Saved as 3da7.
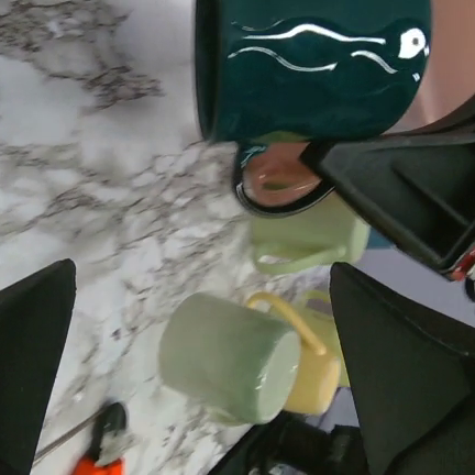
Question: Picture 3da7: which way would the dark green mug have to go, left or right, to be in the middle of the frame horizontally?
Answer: left

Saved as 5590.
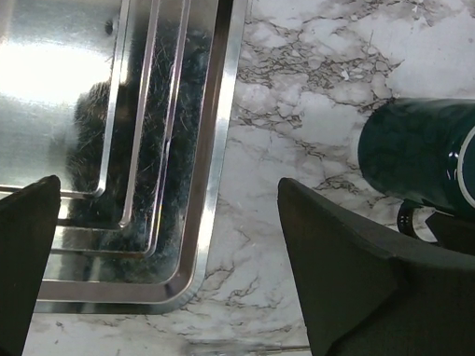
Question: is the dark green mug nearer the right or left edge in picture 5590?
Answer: right

